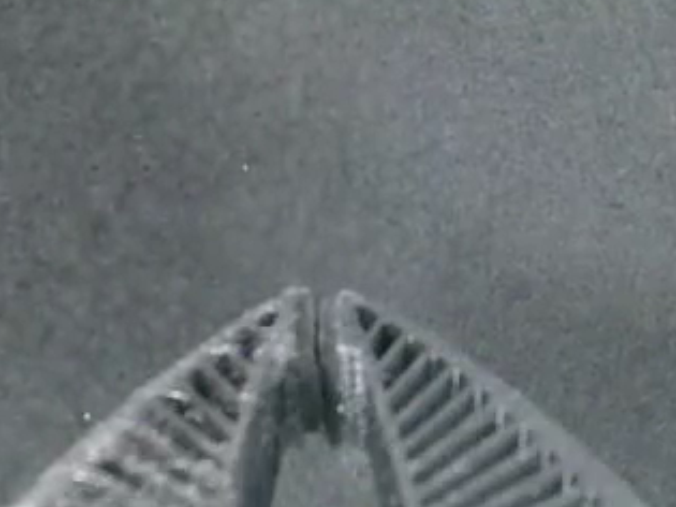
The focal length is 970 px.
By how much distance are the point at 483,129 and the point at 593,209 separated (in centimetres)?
2.7

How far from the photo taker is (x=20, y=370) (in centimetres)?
17.7

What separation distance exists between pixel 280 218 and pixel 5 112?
5.5cm

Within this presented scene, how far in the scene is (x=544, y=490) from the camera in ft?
0.321

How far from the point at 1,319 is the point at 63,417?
0.069 ft

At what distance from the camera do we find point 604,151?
19.4 cm

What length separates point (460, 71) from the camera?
0.196 m

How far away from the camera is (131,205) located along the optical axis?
0.185m

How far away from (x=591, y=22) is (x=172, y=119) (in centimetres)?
8.9

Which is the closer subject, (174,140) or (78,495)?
(78,495)

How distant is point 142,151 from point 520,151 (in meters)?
0.074

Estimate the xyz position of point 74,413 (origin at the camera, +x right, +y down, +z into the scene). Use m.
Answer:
(-0.046, 0.028, 0.176)

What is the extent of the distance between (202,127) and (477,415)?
101mm

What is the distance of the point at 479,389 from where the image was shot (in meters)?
0.111

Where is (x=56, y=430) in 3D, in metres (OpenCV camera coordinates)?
(-0.049, 0.030, 0.175)

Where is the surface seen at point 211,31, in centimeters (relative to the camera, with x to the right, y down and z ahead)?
(-2.5, -4.4, 19.4)

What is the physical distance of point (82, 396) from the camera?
17.7cm

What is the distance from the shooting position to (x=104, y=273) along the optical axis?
0.182 metres

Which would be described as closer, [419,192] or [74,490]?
[74,490]

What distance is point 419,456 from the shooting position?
0.354ft

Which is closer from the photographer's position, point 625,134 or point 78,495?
point 78,495
